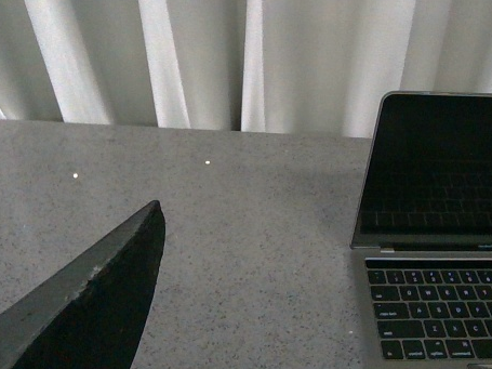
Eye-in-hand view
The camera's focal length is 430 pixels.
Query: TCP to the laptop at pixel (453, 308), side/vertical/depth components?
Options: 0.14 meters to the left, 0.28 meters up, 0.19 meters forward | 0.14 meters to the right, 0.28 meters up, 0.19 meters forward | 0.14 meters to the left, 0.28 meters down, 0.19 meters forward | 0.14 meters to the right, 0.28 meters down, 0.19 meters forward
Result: 0.14 meters to the right, 0.28 meters down, 0.19 meters forward
